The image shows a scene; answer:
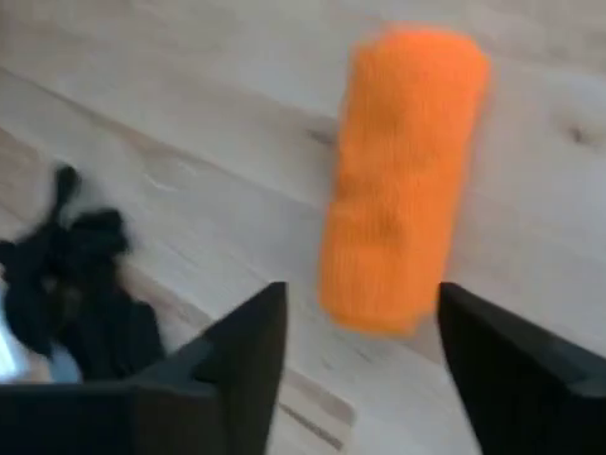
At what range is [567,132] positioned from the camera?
0.482 feet

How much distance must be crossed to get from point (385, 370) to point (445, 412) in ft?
0.10

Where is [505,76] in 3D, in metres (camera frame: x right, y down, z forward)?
(0.080, -0.059, 0.155)

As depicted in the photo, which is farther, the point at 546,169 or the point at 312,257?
the point at 312,257

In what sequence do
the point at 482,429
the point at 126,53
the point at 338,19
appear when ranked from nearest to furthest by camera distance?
the point at 482,429 < the point at 338,19 < the point at 126,53

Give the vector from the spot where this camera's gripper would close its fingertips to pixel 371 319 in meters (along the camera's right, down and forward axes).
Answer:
(0.008, 0.014, 0.040)

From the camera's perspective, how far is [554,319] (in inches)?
6.12

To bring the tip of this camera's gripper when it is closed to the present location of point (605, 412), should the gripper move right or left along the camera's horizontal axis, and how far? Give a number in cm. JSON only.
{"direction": "right", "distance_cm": 2.1}

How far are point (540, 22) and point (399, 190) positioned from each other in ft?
0.28

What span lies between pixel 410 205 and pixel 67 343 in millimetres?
247

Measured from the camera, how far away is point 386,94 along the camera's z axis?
137mm

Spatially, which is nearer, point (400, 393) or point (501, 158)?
point (501, 158)

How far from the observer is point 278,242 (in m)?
0.22

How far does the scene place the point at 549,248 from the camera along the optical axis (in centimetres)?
15.4

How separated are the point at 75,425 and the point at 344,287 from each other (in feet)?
0.40

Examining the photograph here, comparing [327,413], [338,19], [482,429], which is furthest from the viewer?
[327,413]

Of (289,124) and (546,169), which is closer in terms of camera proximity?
(546,169)

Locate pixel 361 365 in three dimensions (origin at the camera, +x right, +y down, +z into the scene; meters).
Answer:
(0.029, 0.068, 0.200)

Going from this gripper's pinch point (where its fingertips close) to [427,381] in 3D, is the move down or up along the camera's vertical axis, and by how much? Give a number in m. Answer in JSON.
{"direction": "down", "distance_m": 0.052}

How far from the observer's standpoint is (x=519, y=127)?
0.15m

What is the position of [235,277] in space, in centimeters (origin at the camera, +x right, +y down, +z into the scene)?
(-3.8, 2.8, 23.4)

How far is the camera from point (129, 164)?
268 mm

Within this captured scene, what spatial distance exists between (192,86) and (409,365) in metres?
0.19

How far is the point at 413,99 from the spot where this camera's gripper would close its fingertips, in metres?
0.07

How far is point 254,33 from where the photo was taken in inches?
8.29

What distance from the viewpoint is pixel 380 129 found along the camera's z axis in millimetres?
140

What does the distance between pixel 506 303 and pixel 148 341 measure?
208mm
